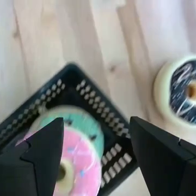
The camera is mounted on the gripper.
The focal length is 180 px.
Can you tell how far the chocolate-iced doughnut at (x=194, y=89) is from the camera (metres)? Round it. The chocolate-iced doughnut at (x=194, y=89) sits 0.19 metres from the camera.
Is the chocolate-iced doughnut at (x=194, y=89) on the left or right of the gripper as seen in the photo? Relative to the gripper, the chocolate-iced doughnut at (x=194, y=89) is on the right.
